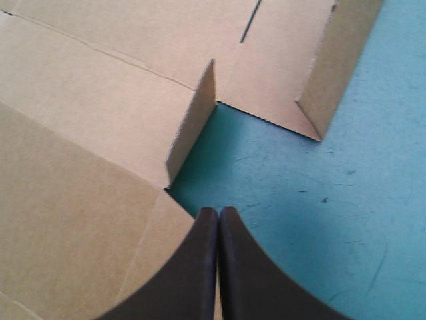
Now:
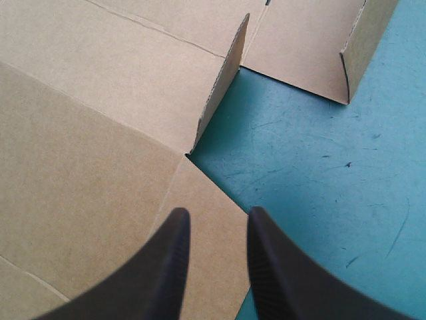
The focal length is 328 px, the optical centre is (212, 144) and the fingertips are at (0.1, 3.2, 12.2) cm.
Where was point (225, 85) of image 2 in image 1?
[200, 121]
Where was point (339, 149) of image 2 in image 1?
[315, 185]
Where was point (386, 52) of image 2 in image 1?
[358, 89]
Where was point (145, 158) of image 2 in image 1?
[126, 192]
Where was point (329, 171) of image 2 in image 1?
[306, 206]
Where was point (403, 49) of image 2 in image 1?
[374, 86]
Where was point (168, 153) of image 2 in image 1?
[147, 187]
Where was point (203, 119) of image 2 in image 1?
[175, 157]
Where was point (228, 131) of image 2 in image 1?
[208, 164]
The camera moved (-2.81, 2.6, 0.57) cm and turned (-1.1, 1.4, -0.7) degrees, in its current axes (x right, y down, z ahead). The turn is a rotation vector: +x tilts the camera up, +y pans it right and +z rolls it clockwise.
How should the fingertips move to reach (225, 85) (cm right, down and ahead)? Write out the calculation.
Match in image 1: (200, 121)
Lens distortion: small
Corrected for the turn = (200, 121) rotated by (1.1, -1.4, 0.7) degrees = (192, 114)
Parallax in x = 192 - 225 = -33 px
Pixels from centre = 192 - 212 = -20 px
Depth = (focal length * move right - pixels from centre * move ahead) / parallax = (328 * (-2.81) - (-20) * 0.57) / (-33) = (-921.68 - (-11.4)) / (-33) = -910.28 / (-33) = 27.6 cm
Right of the camera = (x - centre x) * depth / focal length = (225 - 212) * 27.6 / 328 = 1.1 cm
Down from the camera = (y - centre y) * depth / focal length = (85 - 144) * 27.6 / 328 = -5.0 cm
From the fingertips = (right, down, depth) - fingertips = (1.1, -5.0, 27.6) - (0.1, 3.2, 12.2) = (1.0, -8.2, 15.4) cm
Between the fingers? no
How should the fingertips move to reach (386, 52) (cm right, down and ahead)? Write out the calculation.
Match in image 1: (358, 89)
Lens distortion: small
Corrected for the turn = (358, 89) rotated by (1.1, -1.4, 0.7) degrees = (350, 85)
Parallax in x = 350 - 386 = -36 px
Pixels from centre = 350 - 212 = 138 px
Depth = (focal length * move right - pixels from centre * move ahead) / parallax = (328 * (-2.81) - 138 * 0.57) / (-36) = (-921.68 - 78.66) / (-36) = -1000.34 / (-36) = 27.8 cm
Right of the camera ~ 14.6 cm
Down from the camera ~ -7.7 cm
From the fingertips = (right, down, depth) - fingertips = (14.6, -7.7, 27.8) - (0.1, 3.2, 12.2) = (14.5, -10.9, 15.6) cm
Between the fingers? no
